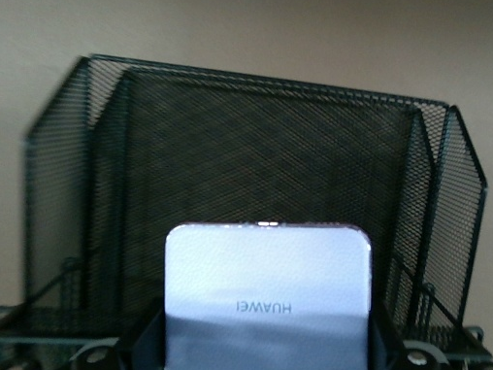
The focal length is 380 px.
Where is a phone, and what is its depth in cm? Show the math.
Pixel: (267, 315)
Edges: (165, 315), (369, 315)
Size in pixels = 369 − 165 = 204 px
True size ≈ 7.6 cm
Depth = focal length × true size ÷ size in pixels = 380 × 7.6 ÷ 204 = 14.2 cm
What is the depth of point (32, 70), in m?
0.292
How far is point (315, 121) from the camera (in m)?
0.317
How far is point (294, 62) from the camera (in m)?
0.311
